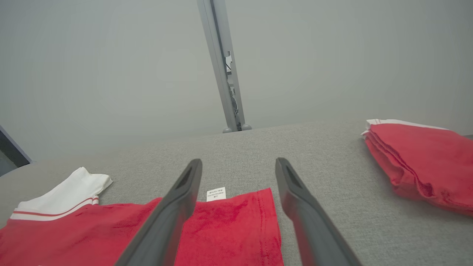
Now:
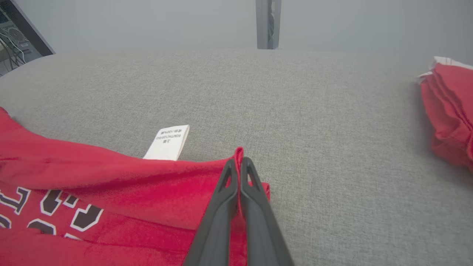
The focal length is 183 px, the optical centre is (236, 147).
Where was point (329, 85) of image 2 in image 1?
[298, 155]
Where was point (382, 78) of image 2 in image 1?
[335, 140]
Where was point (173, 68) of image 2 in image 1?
[161, 164]
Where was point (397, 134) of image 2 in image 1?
[363, 186]
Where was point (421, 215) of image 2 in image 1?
[410, 254]
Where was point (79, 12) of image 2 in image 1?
[60, 121]
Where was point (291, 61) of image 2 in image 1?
[262, 140]
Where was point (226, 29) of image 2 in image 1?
[199, 117]
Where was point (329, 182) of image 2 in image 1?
hidden
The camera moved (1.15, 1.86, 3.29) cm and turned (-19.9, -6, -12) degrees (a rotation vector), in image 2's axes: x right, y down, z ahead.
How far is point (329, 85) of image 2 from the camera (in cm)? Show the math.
Match in image 1: (298, 155)
Lens distortion: small
With the camera's turn undone = (298, 155) rotated by (19.9, 6, 12) degrees = (327, 105)
Shift in y = 105 - 85 = 20 px
Pixels from centre = 105 - 147 = -42 px
Depth = (focal length · move down - pixels from centre · move ahead) / shift = (183 · 1.86 - (-42) · 3.29) / 20 = (340.38 - (-138.18)) / 20 = 478.56 / 20 = 23.9 cm
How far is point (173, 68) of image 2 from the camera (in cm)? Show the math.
Match in image 1: (161, 164)
Lens distortion: small
With the camera's turn undone = (161, 164) rotated by (19.9, 6, 12) degrees = (185, 86)
Shift in y = 86 - 68 = 18 px
Pixels from centre = 86 - 147 = -61 px
Depth = (focal length · move down - pixels from centre · move ahead) / shift = (183 · 1.86 - (-61) · 3.29) / 18 = (340.38 - (-200.69)) / 18 = 541.07 / 18 = 30.1 cm
